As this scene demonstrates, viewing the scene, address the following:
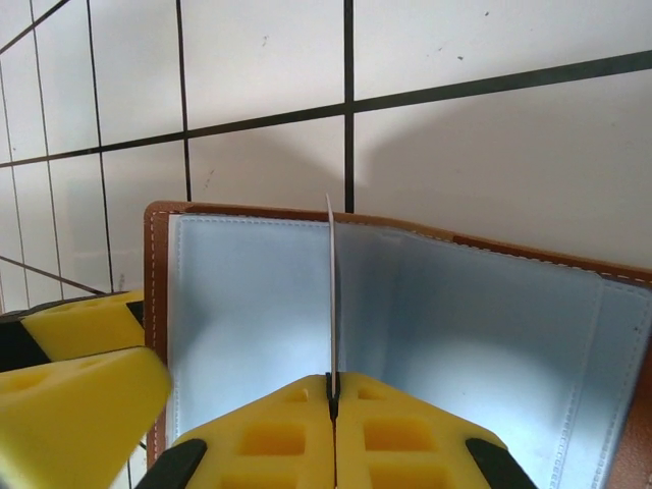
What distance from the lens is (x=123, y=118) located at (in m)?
0.236

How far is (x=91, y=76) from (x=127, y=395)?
24.1 cm

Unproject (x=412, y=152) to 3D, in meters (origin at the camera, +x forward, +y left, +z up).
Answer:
(0.125, -0.027, 0.030)

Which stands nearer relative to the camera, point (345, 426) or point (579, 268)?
point (345, 426)

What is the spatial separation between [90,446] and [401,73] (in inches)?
5.07

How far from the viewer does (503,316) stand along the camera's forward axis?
10.3 centimetres

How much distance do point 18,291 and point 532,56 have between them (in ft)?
1.662

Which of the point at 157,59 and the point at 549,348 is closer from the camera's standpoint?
the point at 549,348

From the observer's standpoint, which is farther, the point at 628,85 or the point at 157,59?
the point at 157,59

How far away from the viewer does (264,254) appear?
122mm

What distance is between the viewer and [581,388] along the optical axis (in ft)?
0.316

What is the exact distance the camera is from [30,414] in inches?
3.25

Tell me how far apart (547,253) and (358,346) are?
0.193ft

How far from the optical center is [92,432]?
0.089 meters

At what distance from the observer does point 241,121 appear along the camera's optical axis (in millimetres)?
172

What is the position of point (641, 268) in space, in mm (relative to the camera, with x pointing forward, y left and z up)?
(91, -72, -4)

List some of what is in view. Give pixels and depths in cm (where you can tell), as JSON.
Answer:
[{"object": "thin credit card", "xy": [332, 295]}, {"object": "opened card holder", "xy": [408, 326], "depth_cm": 11.8}]

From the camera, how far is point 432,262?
0.113 m
